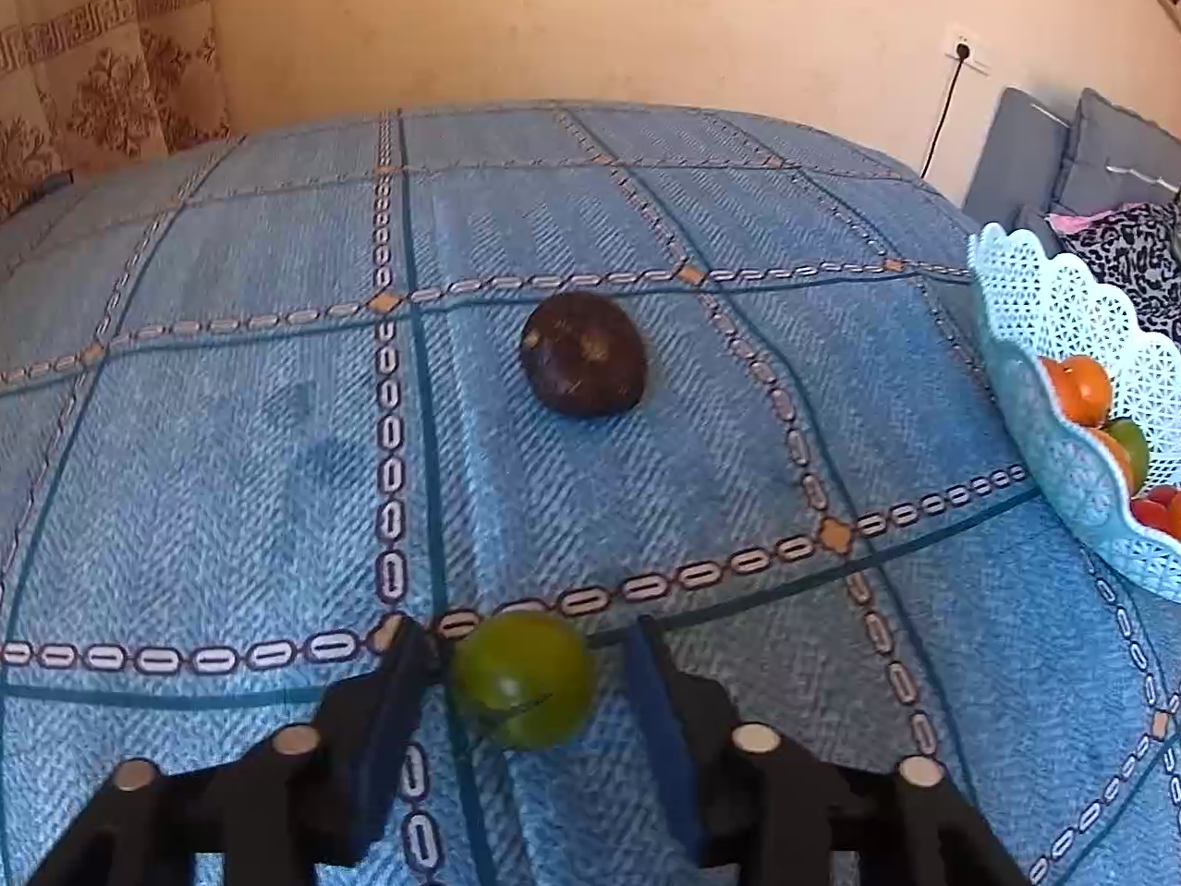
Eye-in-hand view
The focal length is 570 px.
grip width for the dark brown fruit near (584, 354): 39 mm
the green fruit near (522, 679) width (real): 29 mm
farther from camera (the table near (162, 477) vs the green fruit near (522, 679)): the table
